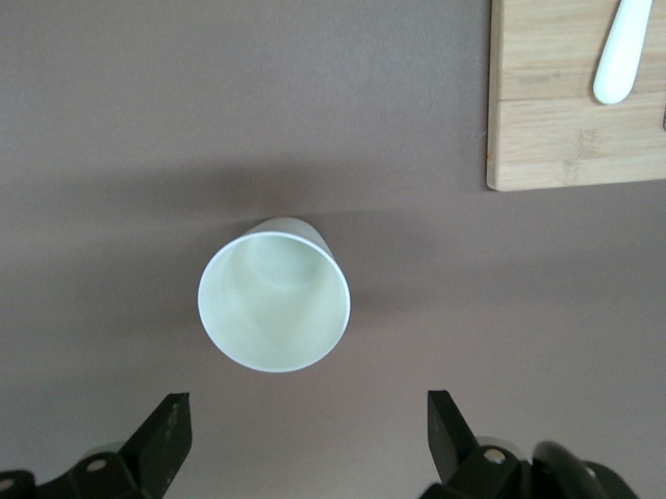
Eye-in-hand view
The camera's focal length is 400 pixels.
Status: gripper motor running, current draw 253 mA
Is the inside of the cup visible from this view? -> Yes, it is visible.
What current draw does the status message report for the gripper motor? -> 253 mA
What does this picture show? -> A white cup stands on a plain grey surface, with part of a wooden board holding a white-handled object at the upper right and black gripper fingers at the bottom edge.
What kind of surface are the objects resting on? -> A plain grey surface
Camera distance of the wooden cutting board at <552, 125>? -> 25.0 centimeters
